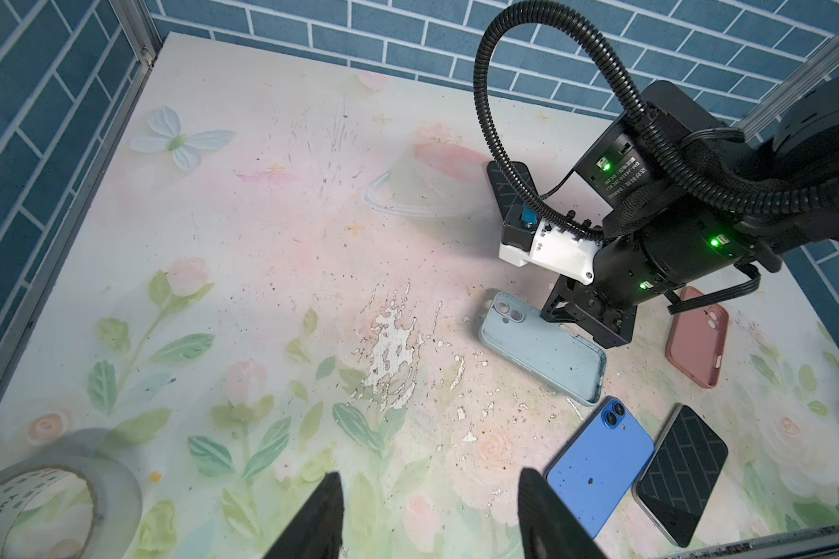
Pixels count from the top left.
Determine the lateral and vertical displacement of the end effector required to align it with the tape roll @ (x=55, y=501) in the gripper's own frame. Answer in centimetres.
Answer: left: 29.5 centimetres, then down: 16.0 centimetres
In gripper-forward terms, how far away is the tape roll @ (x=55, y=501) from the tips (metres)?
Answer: 0.103 metres
